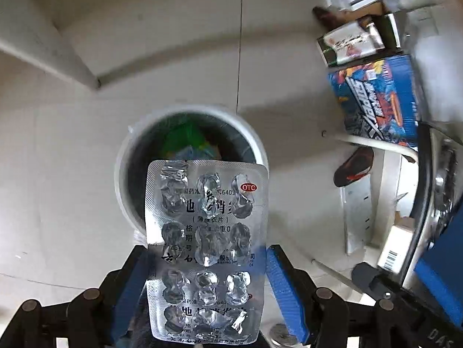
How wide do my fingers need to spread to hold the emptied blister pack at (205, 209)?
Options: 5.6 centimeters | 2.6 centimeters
5.6 centimeters
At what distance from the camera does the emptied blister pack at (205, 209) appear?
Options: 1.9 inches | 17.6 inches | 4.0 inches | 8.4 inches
4.0 inches
